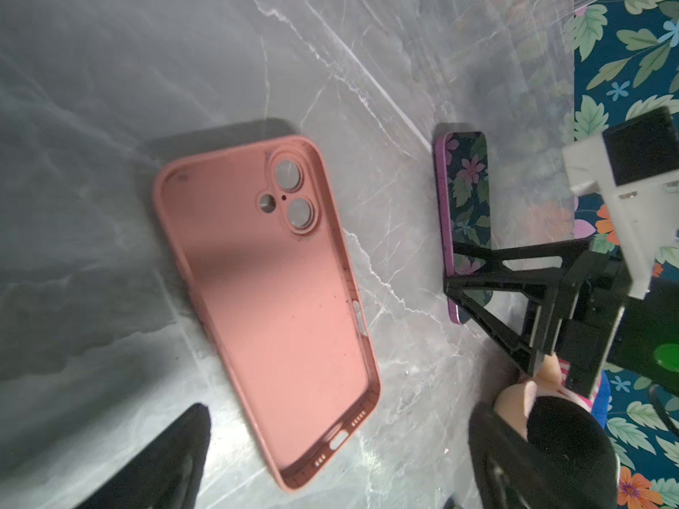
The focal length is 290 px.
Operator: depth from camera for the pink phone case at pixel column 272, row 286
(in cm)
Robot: I'd say 13.8 centimeters.
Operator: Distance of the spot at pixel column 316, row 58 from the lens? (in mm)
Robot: It's roughly 150 millimeters from the lens.
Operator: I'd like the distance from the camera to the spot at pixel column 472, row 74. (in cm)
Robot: Maybe 25.6 centimeters.
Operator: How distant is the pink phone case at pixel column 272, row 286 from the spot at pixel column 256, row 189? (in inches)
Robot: About 1.7 inches apart.
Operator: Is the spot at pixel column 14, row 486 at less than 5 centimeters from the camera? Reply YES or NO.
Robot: NO
